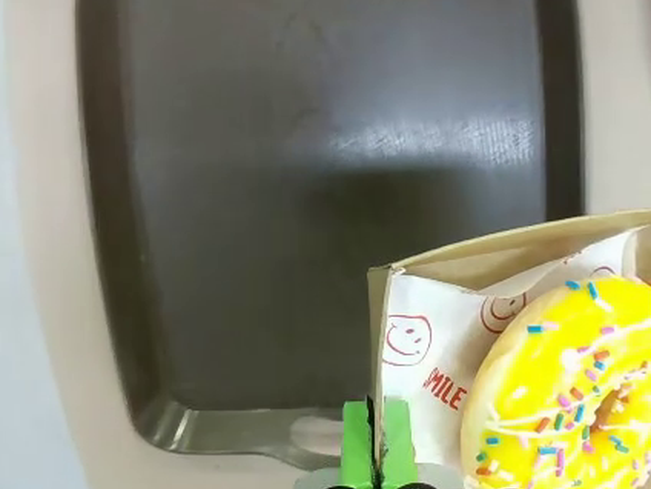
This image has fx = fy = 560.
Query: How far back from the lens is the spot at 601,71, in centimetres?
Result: 30.4 centimetres
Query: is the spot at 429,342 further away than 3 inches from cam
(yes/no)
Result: yes
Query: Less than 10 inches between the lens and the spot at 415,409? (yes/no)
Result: yes
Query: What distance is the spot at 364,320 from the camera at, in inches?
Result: 13.3 inches
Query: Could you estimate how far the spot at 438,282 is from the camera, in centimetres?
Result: 14.5 centimetres
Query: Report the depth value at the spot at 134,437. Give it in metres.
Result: 0.363 metres
